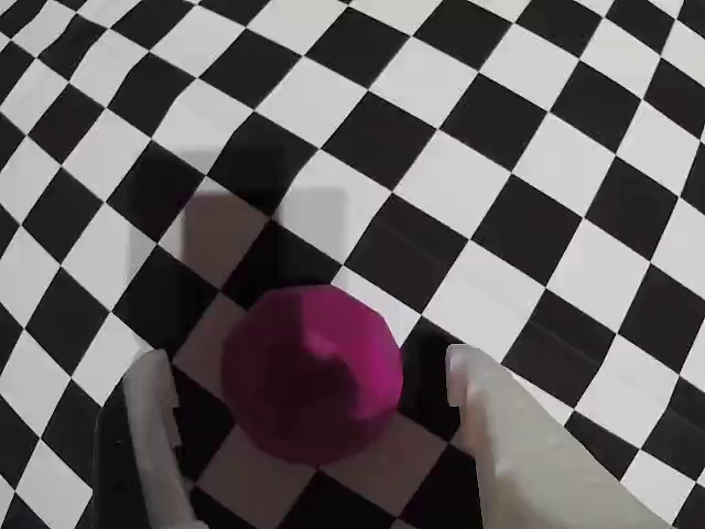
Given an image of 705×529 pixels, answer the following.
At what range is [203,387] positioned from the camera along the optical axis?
12.5 cm

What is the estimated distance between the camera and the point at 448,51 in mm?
147

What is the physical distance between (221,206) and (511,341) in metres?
0.072

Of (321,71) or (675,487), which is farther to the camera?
(321,71)

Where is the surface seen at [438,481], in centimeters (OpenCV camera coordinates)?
(0.9, 4.7, 12.1)

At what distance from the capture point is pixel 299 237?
0.134 m

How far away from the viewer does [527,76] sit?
5.71 inches

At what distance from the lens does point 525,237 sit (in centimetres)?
13.4

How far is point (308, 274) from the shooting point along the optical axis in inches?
5.19

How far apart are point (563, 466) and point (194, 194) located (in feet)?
0.336

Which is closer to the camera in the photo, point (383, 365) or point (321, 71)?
point (383, 365)

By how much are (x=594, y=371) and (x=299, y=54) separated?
0.106 meters

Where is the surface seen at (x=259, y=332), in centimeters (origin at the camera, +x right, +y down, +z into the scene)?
(-2.3, 1.2, 10.0)

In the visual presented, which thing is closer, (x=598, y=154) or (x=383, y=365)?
(x=383, y=365)

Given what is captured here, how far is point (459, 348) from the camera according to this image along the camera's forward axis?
0.380 ft

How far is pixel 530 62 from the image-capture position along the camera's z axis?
0.480 feet

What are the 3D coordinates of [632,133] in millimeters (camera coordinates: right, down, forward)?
(61, -32, 142)

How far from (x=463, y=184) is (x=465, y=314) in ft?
0.098

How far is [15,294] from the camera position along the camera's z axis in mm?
129

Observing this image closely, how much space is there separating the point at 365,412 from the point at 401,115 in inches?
2.89

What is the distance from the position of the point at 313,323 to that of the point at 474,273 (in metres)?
0.045
